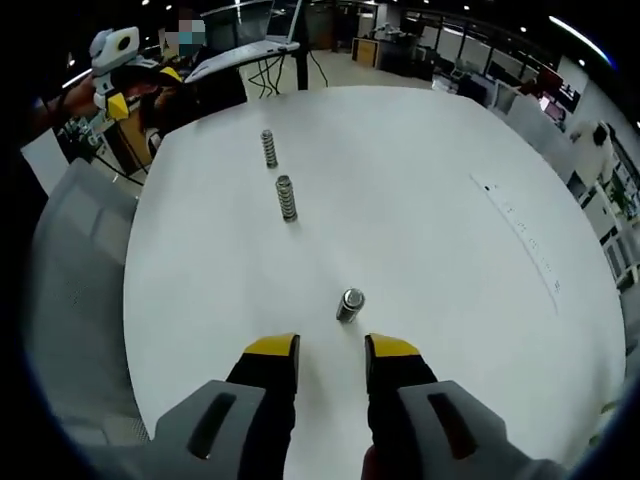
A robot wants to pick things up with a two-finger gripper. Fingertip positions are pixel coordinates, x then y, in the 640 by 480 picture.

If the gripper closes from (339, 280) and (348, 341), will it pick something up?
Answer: Yes

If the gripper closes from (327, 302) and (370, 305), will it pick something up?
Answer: Yes

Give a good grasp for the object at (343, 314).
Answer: [[329, 307], [368, 310]]

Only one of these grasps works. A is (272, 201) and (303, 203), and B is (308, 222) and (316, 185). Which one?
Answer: A

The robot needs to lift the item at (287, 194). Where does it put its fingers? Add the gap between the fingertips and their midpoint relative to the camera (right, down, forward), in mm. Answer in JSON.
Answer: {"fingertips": [[265, 201], [310, 201]], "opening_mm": 47, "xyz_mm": [-42, -44, 213]}

